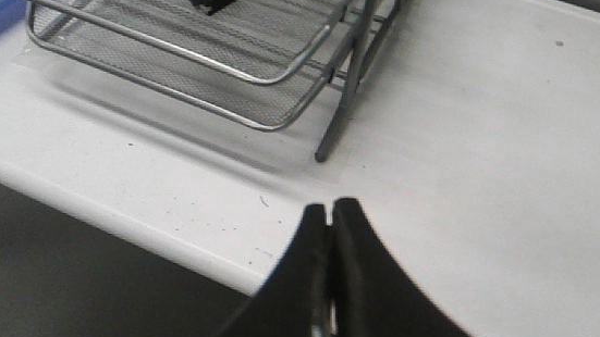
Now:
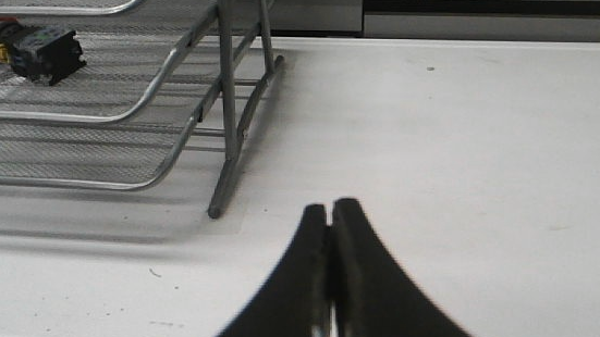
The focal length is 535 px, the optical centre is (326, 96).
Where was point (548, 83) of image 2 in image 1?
out of view
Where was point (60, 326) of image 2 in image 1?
[187, 228]
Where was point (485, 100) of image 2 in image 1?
out of view
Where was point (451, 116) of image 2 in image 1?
[563, 112]
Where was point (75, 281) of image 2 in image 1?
[201, 188]
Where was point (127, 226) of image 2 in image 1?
[247, 147]
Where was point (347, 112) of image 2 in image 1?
[461, 76]
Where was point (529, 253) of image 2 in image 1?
[590, 290]
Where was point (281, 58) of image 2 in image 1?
out of view
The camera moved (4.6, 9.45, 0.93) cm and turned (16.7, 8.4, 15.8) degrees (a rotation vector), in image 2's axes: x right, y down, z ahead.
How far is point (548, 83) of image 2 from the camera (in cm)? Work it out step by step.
Match in image 1: out of view, so can't triangulate
Depth: about 57.6 cm
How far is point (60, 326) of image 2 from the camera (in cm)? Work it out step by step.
Match in image 1: (187, 228)
Lens distortion: small
Corrected for the turn = (187, 228) rotated by (-16.7, -8.4, -15.8) degrees = (148, 476)
Parallax in y = 476 - 326 = 150 px
Pixels from centre = 476 - 96 = 380 px
Depth = (focal length * move down - pixels from centre * move ahead) / parallax = (535 * 9.45 - 380 * 0.93) / 150 = (5055.75 - 353.4) / 150 = 4702.35 / 150 = 31.3 cm
